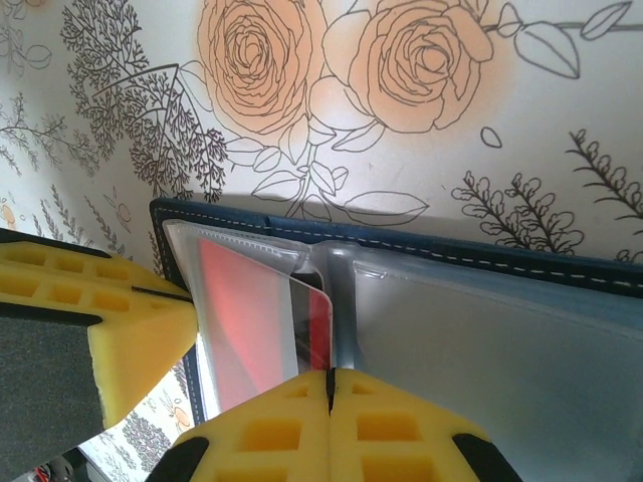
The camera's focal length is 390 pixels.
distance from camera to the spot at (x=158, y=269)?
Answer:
About 152 mm.
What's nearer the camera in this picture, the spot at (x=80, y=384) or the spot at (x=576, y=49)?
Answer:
The spot at (x=576, y=49).
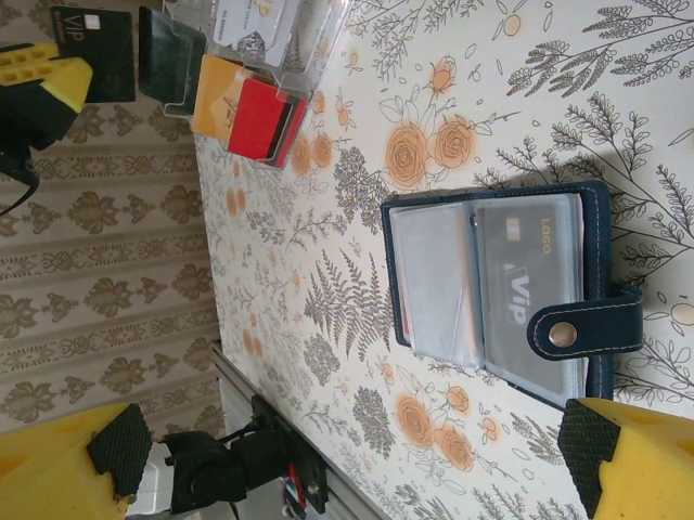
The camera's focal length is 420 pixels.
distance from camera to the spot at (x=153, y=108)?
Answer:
About 698 mm.
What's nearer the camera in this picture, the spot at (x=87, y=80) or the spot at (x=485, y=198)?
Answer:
The spot at (x=485, y=198).
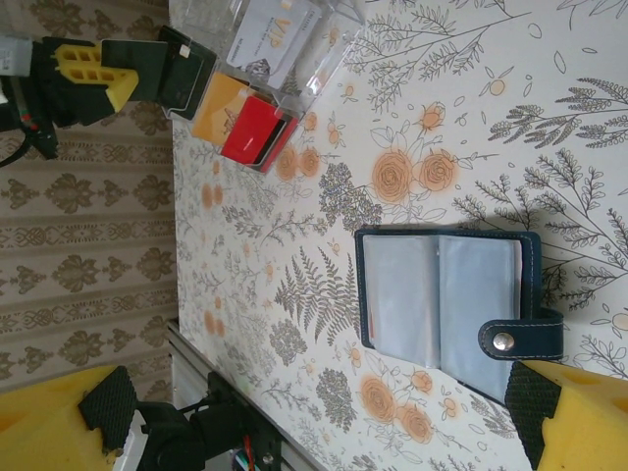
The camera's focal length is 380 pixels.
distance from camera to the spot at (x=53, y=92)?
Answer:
About 309 mm.
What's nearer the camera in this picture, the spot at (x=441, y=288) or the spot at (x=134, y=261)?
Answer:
The spot at (x=441, y=288).
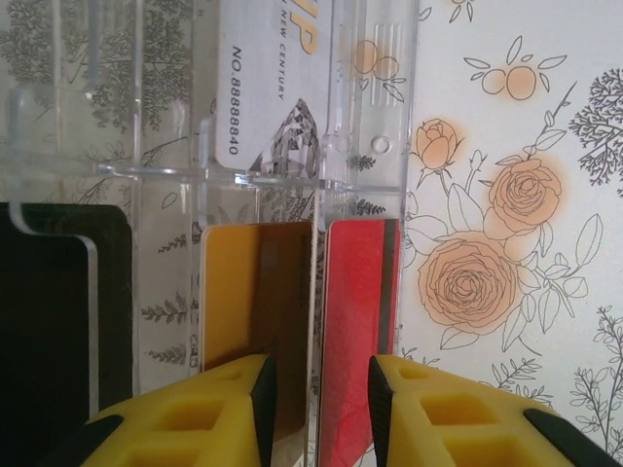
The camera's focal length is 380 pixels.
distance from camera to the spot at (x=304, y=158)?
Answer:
About 113 mm.
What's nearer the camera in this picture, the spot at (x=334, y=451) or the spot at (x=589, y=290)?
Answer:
The spot at (x=334, y=451).
